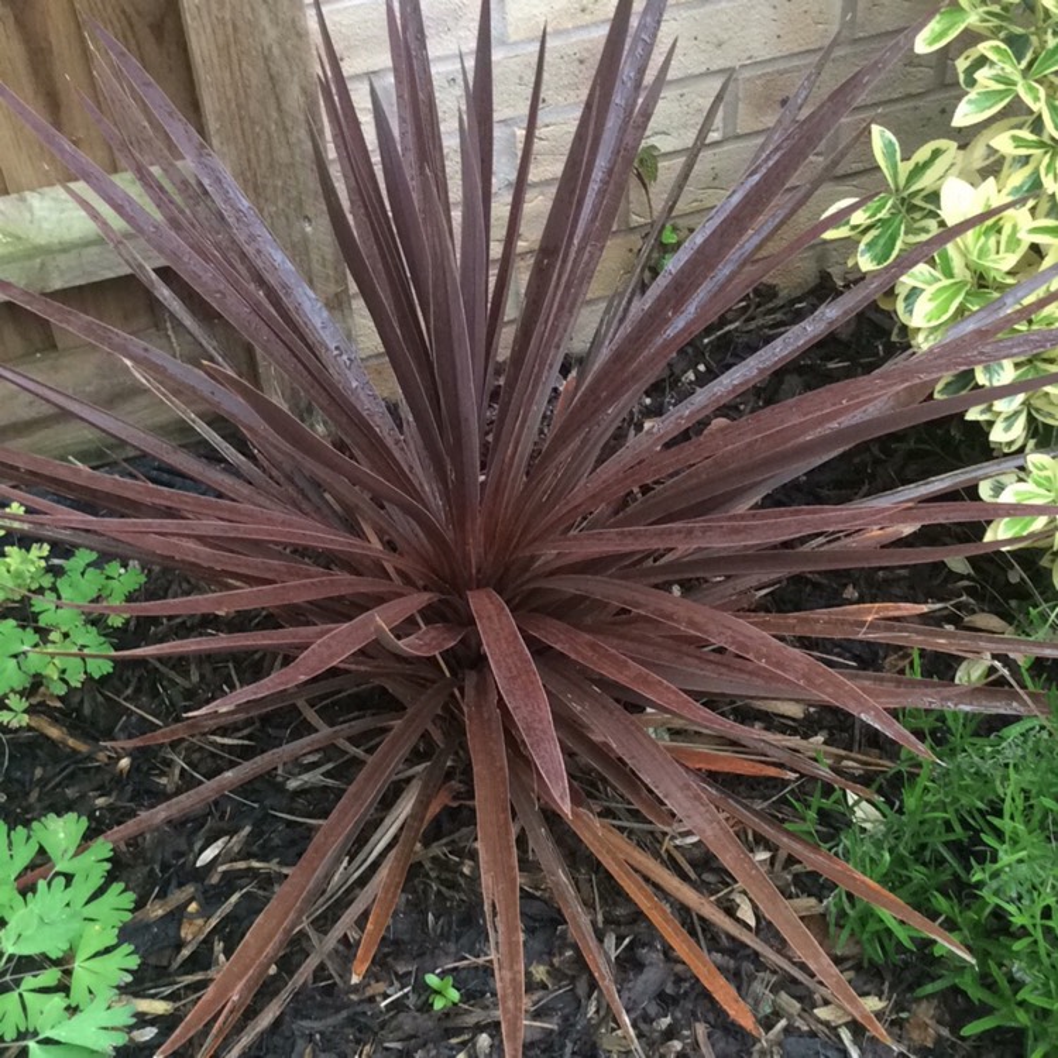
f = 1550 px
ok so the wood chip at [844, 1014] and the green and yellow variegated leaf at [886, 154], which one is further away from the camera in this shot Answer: green and yellow variegated leaf
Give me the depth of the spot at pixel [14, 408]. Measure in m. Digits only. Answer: 1.58
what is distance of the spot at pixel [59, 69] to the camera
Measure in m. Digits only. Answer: 1.44
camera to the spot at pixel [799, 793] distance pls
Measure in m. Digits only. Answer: 1.30
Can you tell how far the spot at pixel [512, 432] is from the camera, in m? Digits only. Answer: 1.17
